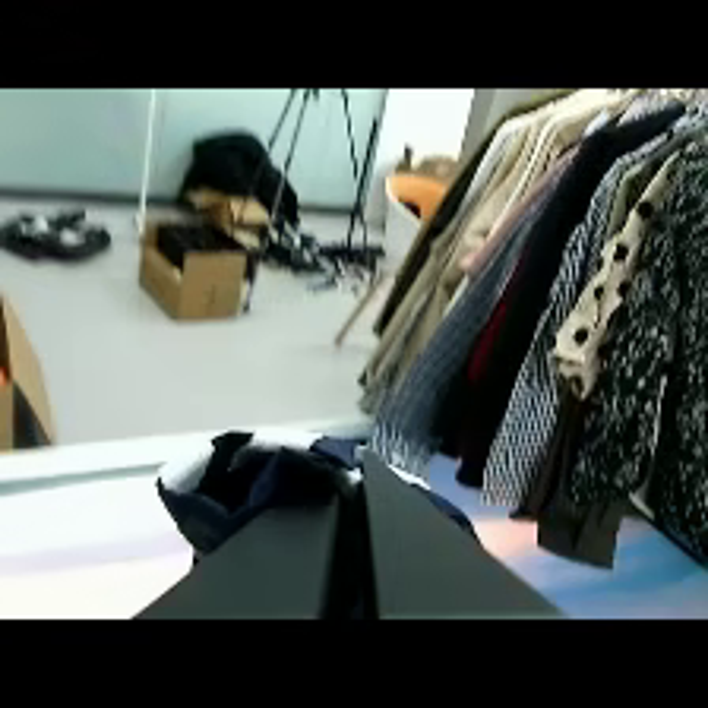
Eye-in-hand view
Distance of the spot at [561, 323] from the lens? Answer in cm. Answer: 116.1 centimeters.
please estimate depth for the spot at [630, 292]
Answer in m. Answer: 1.095 meters.
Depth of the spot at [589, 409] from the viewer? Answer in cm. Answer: 117.2 centimeters.
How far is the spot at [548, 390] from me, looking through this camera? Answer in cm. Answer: 118.7 centimeters.
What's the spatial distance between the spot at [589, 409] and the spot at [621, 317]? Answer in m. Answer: 0.153 meters.
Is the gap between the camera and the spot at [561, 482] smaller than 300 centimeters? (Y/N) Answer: Y.
